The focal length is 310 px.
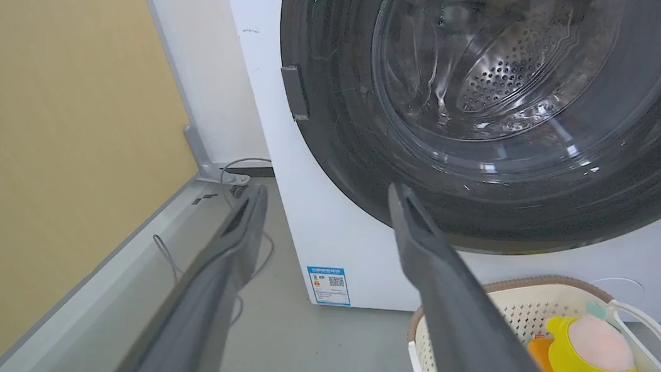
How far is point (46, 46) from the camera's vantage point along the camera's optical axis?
24.09 inches

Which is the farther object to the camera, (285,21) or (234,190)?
(234,190)

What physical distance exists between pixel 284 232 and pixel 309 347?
34.8cm

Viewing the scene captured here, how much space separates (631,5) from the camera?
283 mm

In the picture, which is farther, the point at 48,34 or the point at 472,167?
the point at 48,34

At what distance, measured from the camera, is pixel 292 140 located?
41.4 centimetres

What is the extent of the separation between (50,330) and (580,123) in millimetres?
1047

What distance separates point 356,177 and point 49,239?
70.5 cm

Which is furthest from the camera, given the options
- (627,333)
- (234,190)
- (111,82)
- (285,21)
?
(234,190)

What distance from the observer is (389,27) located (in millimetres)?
338

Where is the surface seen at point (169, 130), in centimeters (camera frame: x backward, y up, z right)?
(-97.1, 17.4, -50.9)

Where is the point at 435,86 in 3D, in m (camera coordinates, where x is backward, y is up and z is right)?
(-0.382, 0.125, 0.131)

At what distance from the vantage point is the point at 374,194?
1.319 ft

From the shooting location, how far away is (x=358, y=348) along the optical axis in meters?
0.577

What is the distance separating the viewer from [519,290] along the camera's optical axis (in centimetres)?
46.3

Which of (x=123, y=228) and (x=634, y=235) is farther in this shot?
(x=123, y=228)

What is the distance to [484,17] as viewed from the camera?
1.077 ft

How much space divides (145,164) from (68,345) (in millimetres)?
473

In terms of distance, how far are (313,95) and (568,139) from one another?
1.034 feet

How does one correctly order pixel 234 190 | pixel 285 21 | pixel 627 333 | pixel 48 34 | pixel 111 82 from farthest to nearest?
pixel 234 190 → pixel 111 82 → pixel 48 34 → pixel 627 333 → pixel 285 21

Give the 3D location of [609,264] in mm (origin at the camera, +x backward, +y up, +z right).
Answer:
(-432, -114, 404)

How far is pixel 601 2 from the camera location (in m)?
0.291

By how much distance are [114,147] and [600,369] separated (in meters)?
1.039
